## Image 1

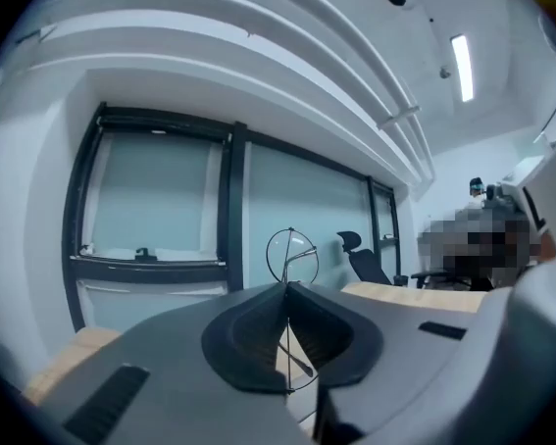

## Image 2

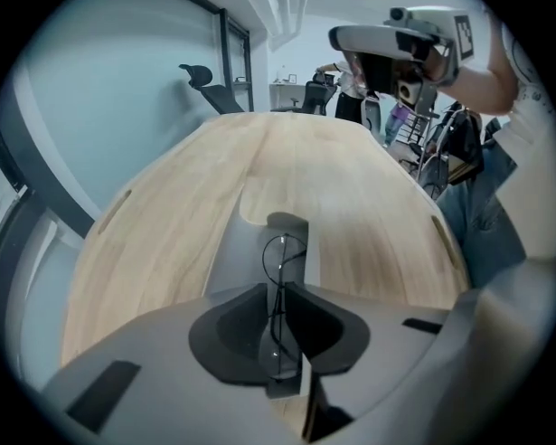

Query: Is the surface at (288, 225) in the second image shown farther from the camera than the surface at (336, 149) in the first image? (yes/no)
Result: No.
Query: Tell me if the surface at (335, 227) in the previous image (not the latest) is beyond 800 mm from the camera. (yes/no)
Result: Yes.
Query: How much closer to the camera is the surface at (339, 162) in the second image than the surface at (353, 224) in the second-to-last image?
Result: 1213 mm.
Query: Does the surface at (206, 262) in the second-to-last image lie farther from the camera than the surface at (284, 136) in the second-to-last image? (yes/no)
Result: No.
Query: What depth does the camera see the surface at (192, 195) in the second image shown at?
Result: 200 mm.
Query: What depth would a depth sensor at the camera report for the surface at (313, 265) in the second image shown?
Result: 131 mm.
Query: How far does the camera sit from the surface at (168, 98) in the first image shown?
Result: 537 mm.
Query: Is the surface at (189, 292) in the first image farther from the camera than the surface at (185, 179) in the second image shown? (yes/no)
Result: Yes.
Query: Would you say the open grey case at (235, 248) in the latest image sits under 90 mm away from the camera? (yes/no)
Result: No.
